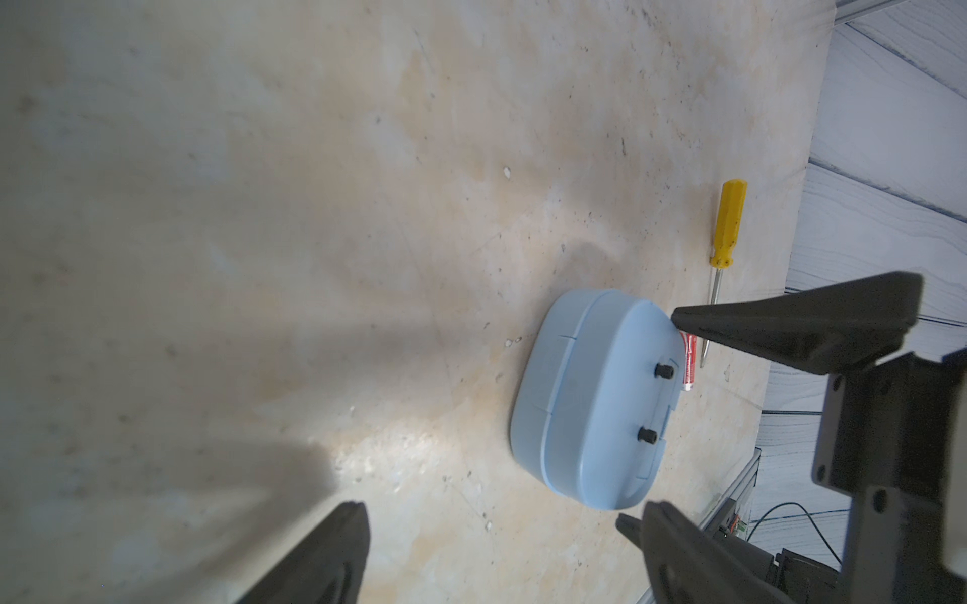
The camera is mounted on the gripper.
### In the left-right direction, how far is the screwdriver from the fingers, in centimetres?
19.8 centimetres right

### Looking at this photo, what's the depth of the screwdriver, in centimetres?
27.8 centimetres

